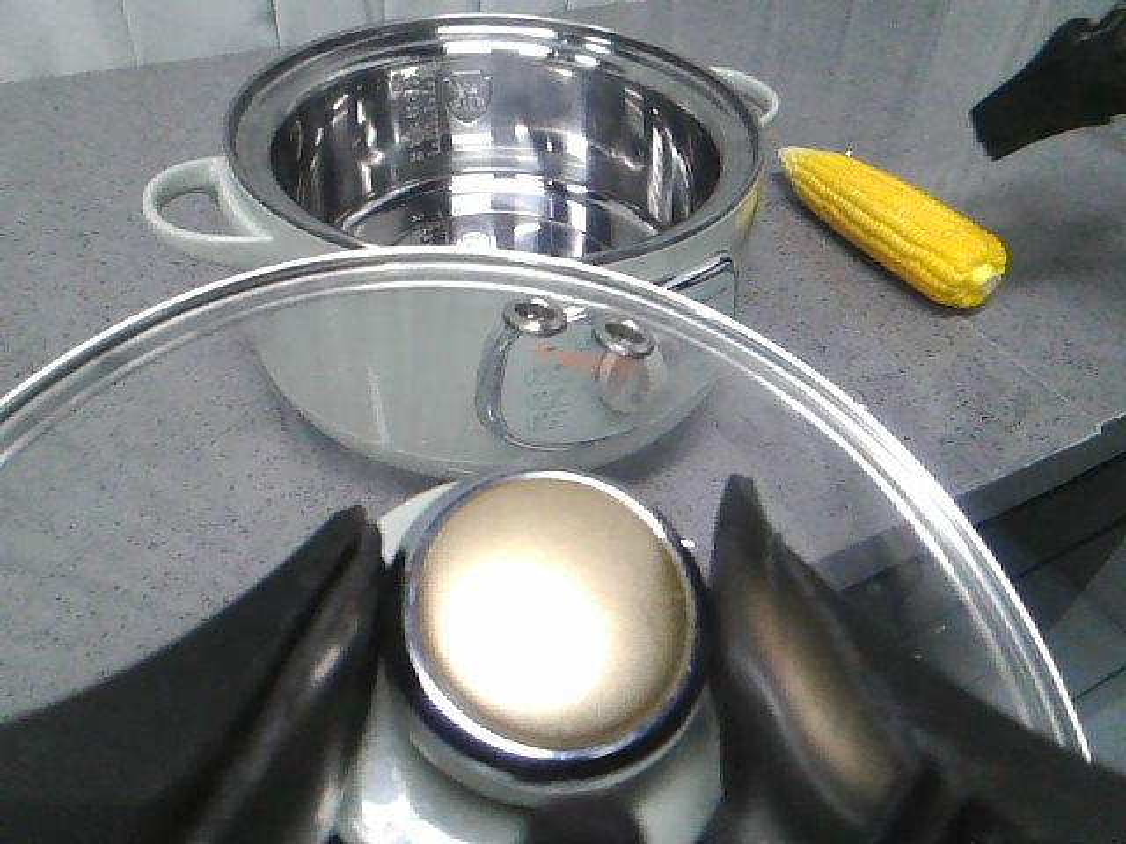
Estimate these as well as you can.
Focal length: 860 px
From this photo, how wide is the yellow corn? 0.047m
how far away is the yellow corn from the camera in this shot 0.514m
